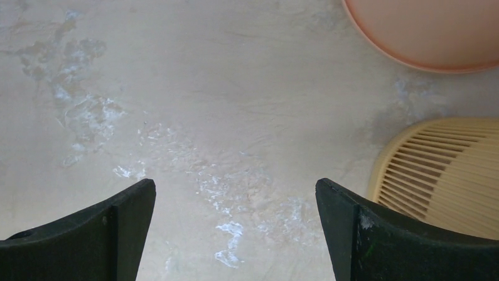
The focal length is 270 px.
The remaining forward travel before the fingers are even with the basket at (455, 182) is 3.4 centimetres.
The left/right gap between the gripper fingers and the basket at (455, 182) measures 17.4 centimetres right.
